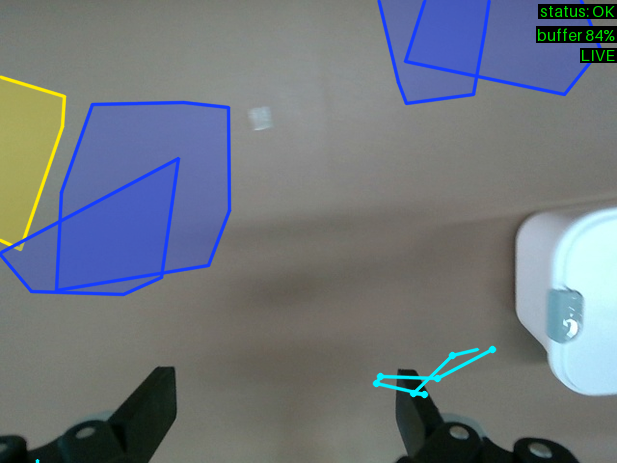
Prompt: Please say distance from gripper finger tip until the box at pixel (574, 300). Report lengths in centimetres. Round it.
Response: 41

